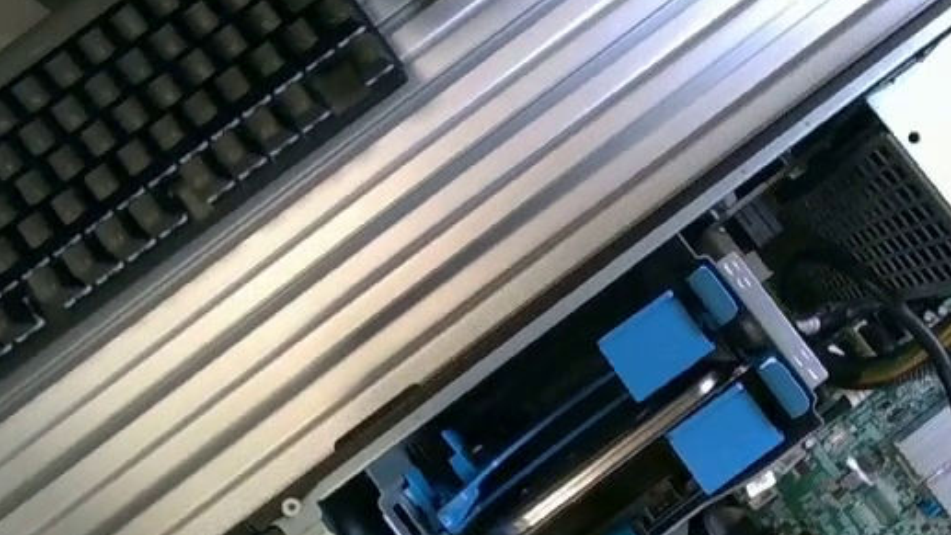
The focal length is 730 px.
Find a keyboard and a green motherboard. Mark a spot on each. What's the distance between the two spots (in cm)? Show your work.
Keyboard: pixel (230, 56), depth ~ 33.8 cm
Green motherboard: pixel (859, 513), depth ~ 33.4 cm
Gap in the image plane ~ 36.4 cm
Depth gap = 33.8 - 33.4 = 0.4 cm
Straight-line distance = sqrt(gap in the image plane**2 + depth gap**2) = sqrt(36.4**2 + 0.4**2) = 36.4 cm
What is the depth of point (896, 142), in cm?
19.6
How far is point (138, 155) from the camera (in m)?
0.335
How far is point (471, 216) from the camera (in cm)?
37.0
